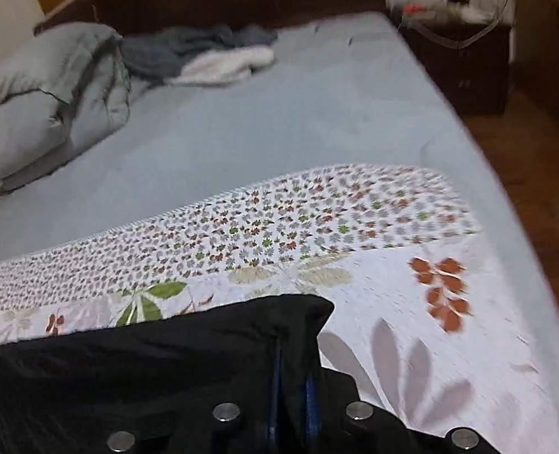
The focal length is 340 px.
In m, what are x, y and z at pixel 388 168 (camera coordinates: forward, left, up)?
(0.472, -0.156, 0.086)

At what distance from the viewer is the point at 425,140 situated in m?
0.509

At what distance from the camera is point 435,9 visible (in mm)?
1190

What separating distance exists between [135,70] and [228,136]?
0.753 m

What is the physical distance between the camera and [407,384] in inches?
10.17

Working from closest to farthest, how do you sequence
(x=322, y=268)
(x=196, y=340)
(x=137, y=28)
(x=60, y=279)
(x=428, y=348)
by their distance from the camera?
(x=196, y=340)
(x=428, y=348)
(x=322, y=268)
(x=60, y=279)
(x=137, y=28)

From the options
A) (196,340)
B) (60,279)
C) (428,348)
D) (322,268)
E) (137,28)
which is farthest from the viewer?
(137,28)

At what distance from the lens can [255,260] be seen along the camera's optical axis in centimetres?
42.2

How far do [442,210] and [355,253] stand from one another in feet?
0.409

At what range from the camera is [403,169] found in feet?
1.515

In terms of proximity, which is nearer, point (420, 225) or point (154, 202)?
point (420, 225)

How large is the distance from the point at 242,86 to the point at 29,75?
0.728 meters

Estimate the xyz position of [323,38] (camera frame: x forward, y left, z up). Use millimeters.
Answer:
(1070, -148, 670)

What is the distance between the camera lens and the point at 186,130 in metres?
0.808

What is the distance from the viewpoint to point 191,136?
0.772 metres

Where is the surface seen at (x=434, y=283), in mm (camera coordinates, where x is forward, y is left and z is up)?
(322, -159, -55)

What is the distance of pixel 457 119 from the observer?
21.92 inches

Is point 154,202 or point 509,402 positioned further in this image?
point 154,202

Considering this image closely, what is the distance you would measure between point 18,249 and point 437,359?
95.8cm

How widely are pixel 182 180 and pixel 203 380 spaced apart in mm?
512

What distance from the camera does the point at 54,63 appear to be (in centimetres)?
83.6

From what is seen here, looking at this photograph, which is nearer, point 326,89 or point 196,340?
point 196,340

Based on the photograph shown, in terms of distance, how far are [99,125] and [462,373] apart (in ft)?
3.789
